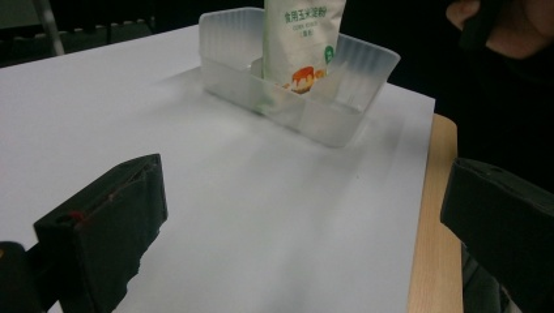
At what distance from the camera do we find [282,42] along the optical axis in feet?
1.007

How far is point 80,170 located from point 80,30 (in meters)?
2.262

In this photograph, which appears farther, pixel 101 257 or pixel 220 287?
pixel 220 287

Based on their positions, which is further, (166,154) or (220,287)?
(166,154)

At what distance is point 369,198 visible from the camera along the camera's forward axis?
273 millimetres

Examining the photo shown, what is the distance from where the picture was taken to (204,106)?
0.352 metres

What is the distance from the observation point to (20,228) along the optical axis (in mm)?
192

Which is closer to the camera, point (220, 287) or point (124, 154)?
point (220, 287)

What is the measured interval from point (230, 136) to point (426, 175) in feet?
0.775

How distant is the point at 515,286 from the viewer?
66 mm

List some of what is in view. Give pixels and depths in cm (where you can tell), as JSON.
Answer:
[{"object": "clear plastic tray", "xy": [327, 123]}, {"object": "pouch", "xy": [303, 39], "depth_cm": 32.2}]

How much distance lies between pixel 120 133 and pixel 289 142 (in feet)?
0.582

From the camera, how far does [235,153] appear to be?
0.962 feet

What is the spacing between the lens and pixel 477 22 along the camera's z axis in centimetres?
25.8

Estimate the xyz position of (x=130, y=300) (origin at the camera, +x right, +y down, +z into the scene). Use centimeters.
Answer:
(-8.8, 8.7, 16.9)

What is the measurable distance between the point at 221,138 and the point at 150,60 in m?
0.219

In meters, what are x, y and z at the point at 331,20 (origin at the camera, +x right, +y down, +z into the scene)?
(0.066, -0.162, 0.334)

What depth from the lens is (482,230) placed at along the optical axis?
7.4cm
